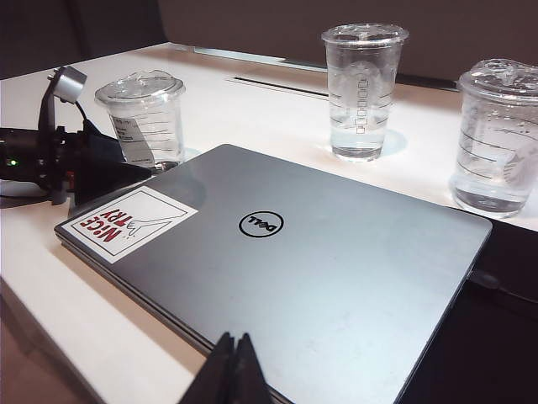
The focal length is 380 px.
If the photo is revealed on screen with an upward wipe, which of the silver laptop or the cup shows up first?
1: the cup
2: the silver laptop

2

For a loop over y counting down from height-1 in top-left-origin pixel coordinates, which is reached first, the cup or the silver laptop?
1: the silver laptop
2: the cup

1

